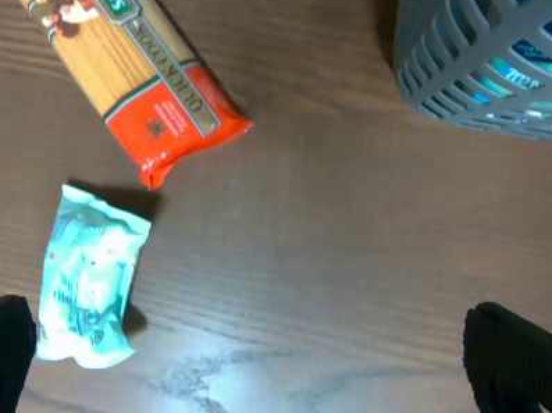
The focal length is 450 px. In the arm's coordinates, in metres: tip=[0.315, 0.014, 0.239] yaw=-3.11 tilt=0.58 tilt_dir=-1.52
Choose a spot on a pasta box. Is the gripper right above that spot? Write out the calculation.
Pasta box: pixel (100, 31)
Where the gripper would land: (249, 248)
Offset right in the picture ≈ -0.111 m
Offset up in the picture ≈ 0.158 m
Picture right, in the arm's axes = (cos(yaw), sin(yaw)) = (cos(-3.11), sin(-3.11)) = (-1.000, -0.032)
Picture up, in the arm's axes = (-sin(yaw), cos(yaw)) = (0.032, -1.000)
Move = offset right · picture right + offset up · picture up = -0.111 · (-1.000, -0.032) + 0.158 · (0.032, -1.000) = (0.116, -0.154) m
Goal = tip + move = (0.315, 0.014) + (0.116, -0.154) = (0.431, -0.140) m
Distance to move = √(0.116² + (-0.154)²) = 0.193 m
Lined up (within 0.02 m)? 0.193 ≥ 0.02, so no
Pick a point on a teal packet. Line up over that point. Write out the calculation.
Teal packet: pixel (89, 277)
Where the gripper would land: (249, 248)
Offset right in the picture ≈ -0.111 m
Offset up in the picture ≈ -0.019 m
Picture right, in the arm's axes = (cos(yaw), sin(yaw)) = (cos(-3.11), sin(-3.11)) = (-1.000, -0.032)
Picture up, in the arm's axes = (-sin(yaw), cos(yaw)) = (0.032, -1.000)
Move = offset right · picture right + offset up · picture up = -0.111 · (-1.000, -0.032) + (-0.019) · (0.032, -1.000) = (0.110, 0.023) m
Goal = tip + move = (0.315, 0.014) + (0.110, 0.023) = (0.425, 0.037) m
Distance to move = √(0.110² + 0.023²) = 0.112 m
Lined up before moving (within 0.02 m)? 0.112 ≥ 0.02, so no
